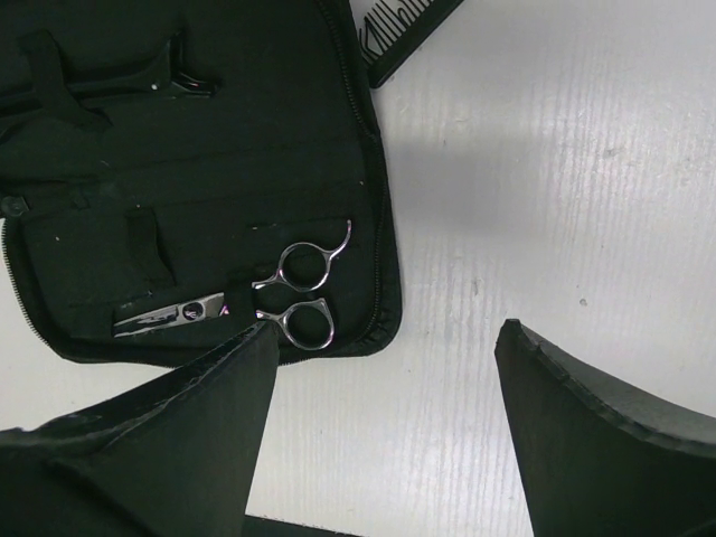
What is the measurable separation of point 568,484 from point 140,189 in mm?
235

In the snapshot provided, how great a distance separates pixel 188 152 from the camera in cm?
23.5

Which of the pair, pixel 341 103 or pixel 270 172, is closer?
pixel 341 103

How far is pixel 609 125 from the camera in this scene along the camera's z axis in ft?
0.647

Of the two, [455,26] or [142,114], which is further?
[142,114]

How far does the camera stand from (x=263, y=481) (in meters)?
0.298

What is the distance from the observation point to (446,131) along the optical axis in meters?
0.213

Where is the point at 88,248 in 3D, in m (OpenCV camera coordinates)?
(-0.146, -0.011, 0.270)

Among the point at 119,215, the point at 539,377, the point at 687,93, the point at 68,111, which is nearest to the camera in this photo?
the point at 539,377

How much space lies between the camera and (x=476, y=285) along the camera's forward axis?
23.1 centimetres

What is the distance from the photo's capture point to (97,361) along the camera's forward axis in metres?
0.288

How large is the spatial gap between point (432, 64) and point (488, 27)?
1.06 inches

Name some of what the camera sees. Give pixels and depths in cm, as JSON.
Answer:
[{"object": "thin dark clip", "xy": [85, 95], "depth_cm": 21.2}, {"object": "black comb", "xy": [410, 25], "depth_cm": 20.3}]

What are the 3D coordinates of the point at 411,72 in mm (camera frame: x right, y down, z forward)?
(23, -86, 210)

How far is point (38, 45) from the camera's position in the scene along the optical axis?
20.7 cm

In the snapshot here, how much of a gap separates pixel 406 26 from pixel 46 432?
19.4 cm

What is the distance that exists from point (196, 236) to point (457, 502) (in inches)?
8.10

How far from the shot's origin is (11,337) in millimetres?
310
